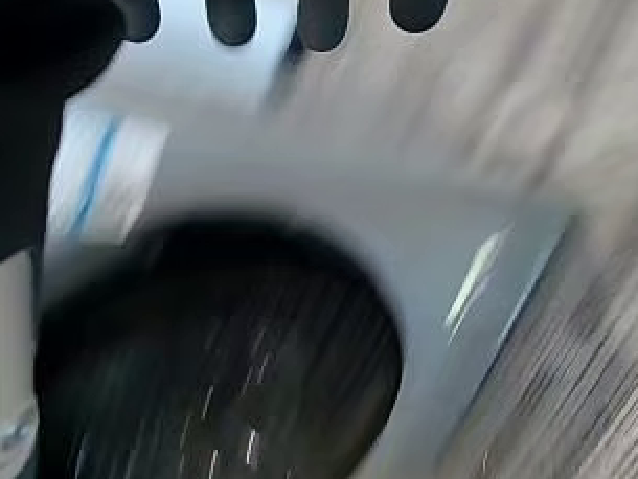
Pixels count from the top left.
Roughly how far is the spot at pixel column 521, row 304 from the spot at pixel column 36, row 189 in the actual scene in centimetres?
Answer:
around 73.7 centimetres
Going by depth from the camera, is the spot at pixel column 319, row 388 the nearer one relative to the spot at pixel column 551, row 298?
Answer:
yes
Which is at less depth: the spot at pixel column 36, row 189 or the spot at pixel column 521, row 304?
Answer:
the spot at pixel column 36, row 189
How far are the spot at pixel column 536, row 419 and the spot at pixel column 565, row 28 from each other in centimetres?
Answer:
around 43.3 centimetres
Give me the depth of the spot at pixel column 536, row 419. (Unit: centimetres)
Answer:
around 74.5 centimetres
